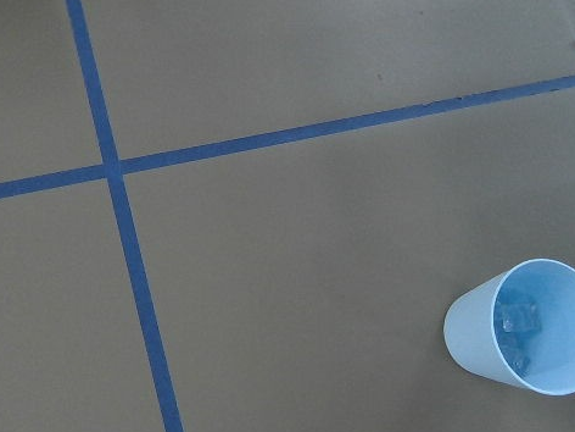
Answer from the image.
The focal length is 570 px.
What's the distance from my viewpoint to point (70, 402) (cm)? 33.7cm.
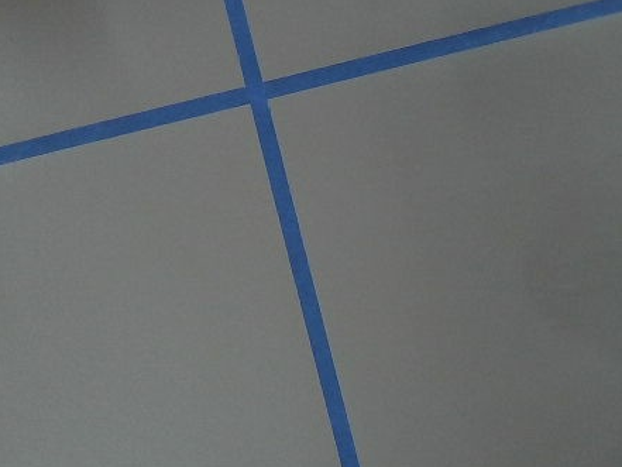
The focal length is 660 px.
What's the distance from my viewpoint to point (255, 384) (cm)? 36.4cm.
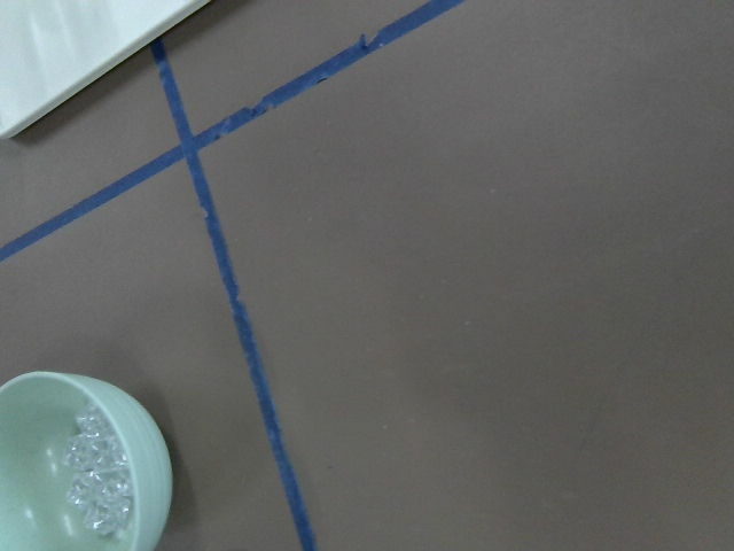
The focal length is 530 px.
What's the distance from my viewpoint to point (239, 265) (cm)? 32.3cm.
